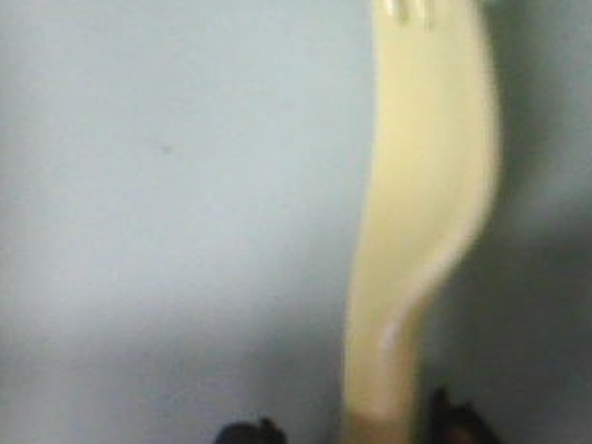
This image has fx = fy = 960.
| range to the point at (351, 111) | 125 millimetres |
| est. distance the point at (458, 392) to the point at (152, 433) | 43 millimetres |
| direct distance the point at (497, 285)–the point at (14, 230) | 67 millimetres |
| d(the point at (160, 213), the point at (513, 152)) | 48 millimetres |
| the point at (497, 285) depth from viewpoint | 123 millimetres |
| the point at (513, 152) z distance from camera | 121 millimetres |
